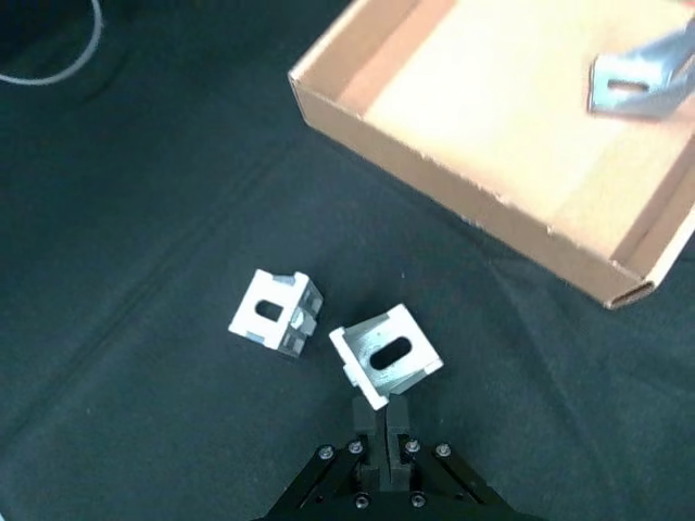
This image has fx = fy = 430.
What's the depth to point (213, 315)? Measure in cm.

23.0 cm

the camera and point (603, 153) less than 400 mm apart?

yes

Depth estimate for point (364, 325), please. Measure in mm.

213 mm

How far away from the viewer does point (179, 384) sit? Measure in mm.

221 mm

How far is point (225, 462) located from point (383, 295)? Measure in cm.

11.3 cm

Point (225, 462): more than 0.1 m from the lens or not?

yes

